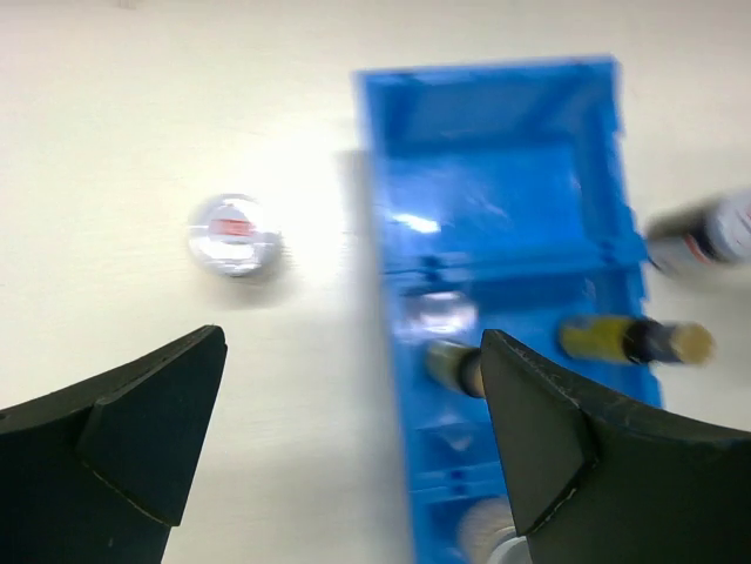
Which way is the blue bin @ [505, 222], left or right of the gripper jaws?
Options: left | right
Answer: right
What is the depth gap between the gripper fingertips and the blue bin, along the approach direction only?
Options: 25.5 centimetres | 14.8 centimetres
Answer: 25.5 centimetres
